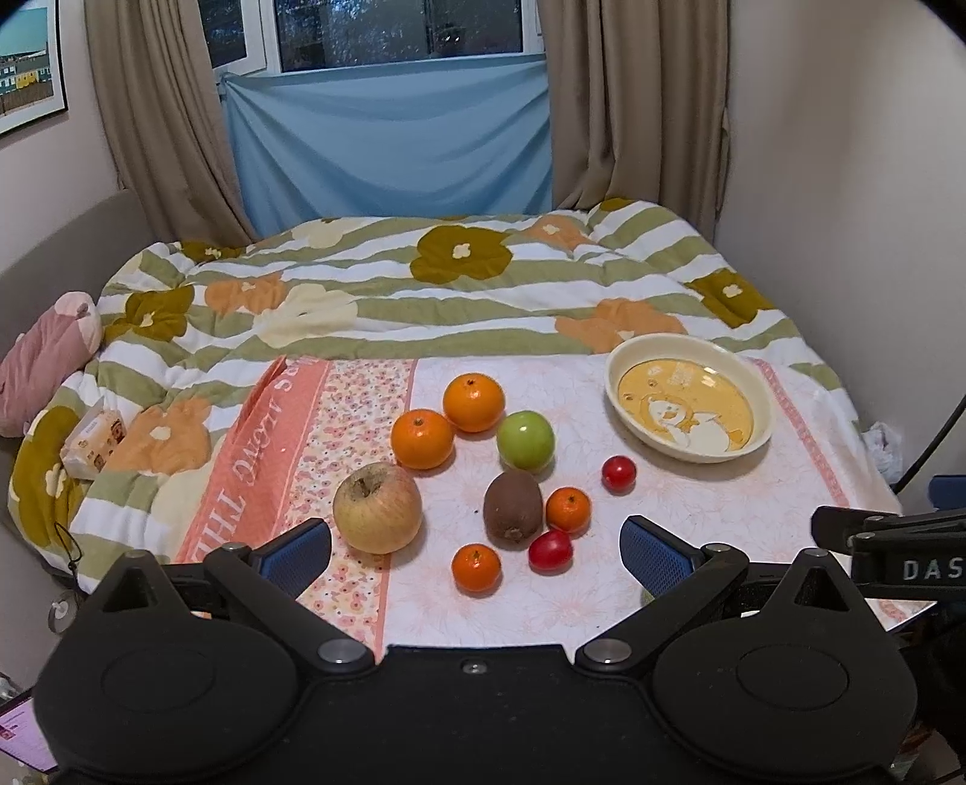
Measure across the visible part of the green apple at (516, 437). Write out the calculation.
True span ≈ 5.3 cm
Endpoints: (496, 432), (555, 448)
Span in the image = √((555 − 496)² + (448 − 432)²) = 61 px
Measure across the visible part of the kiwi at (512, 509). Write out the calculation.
True span ≈ 4.9 cm
Endpoints: (481, 510), (544, 508)
Span in the image = √((544 − 481)² + (510 − 508)²) = 63 px
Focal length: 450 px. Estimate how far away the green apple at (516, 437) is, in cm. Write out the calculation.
Depth = focal length × true span ÷ span in the image = 450 × 5.3 ÷ 61 = 39.1 cm
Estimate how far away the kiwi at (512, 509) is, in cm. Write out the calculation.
Depth = focal length × true span ÷ span in the image = 450 × 4.9 ÷ 63 = 35.0 cm
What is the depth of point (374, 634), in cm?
30.2
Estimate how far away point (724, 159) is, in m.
1.18
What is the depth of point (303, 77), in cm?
112.5
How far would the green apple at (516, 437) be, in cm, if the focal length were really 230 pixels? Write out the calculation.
Depth = focal length × true span ÷ span in the image = 230 × 5.3 ÷ 61 = 20.0 cm
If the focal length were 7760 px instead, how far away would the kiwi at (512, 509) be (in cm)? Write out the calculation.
Depth = focal length × true span ÷ span in the image = 7760 × 4.9 ÷ 63 = 603.6 cm
